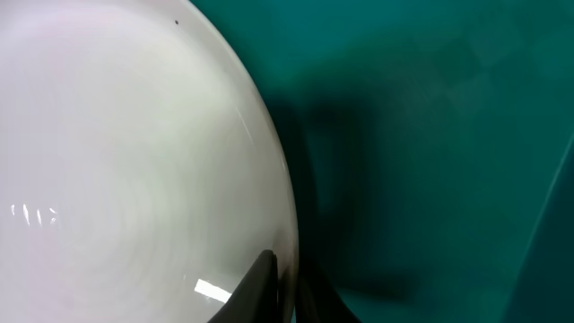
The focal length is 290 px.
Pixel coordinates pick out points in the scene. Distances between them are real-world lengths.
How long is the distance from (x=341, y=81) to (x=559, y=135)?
68 mm

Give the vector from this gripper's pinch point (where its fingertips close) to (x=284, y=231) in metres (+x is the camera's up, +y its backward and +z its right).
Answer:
(0.010, -0.008, 0.000)

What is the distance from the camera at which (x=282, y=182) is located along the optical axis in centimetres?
10.3

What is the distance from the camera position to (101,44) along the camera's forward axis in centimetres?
11.0

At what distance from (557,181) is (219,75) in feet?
0.373

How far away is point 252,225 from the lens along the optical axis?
4.13 inches

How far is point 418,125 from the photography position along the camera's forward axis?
0.095 metres

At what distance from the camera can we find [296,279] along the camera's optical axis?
9.5 centimetres

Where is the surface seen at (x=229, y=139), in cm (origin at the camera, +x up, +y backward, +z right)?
(0.7, -10.5, -2.0)

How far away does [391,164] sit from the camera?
97mm

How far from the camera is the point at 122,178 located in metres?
0.114

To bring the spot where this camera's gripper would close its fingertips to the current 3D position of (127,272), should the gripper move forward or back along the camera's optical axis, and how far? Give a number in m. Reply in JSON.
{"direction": "forward", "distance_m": 0.022}

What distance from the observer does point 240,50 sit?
0.340 ft

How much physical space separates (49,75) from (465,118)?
0.506 ft

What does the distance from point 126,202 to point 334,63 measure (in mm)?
95

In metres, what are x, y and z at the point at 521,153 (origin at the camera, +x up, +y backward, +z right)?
(0.002, -0.090, 0.074)

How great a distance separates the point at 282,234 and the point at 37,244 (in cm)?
10.7

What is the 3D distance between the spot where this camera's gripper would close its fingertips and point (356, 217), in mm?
30

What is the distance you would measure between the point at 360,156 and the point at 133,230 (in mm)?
92

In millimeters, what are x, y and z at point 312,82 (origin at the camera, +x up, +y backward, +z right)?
(27, -100, 10)

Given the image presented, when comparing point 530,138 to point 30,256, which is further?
point 30,256

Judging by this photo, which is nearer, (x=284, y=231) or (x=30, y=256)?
(x=284, y=231)

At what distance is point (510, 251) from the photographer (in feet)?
0.302

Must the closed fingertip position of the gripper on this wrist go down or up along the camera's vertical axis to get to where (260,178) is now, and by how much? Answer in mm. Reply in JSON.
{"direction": "up", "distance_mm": 28}

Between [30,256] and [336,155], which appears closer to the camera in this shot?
[336,155]
